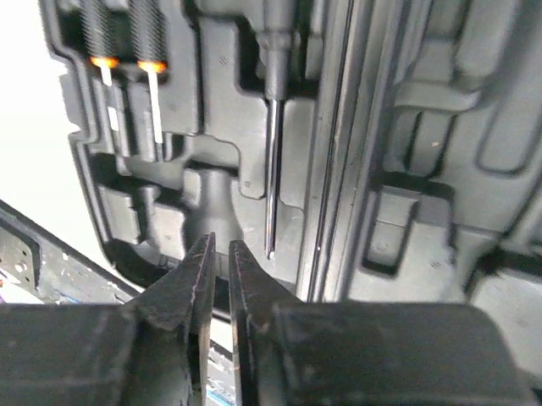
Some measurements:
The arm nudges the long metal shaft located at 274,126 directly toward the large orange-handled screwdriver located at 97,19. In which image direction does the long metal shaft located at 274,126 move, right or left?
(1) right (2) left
(2)
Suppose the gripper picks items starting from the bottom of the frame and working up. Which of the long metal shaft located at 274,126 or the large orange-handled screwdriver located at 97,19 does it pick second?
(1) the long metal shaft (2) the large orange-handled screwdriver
(2)
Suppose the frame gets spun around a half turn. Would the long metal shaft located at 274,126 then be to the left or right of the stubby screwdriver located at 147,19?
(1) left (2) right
(1)
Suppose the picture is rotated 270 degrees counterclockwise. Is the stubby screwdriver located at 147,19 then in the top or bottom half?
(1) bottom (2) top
(2)
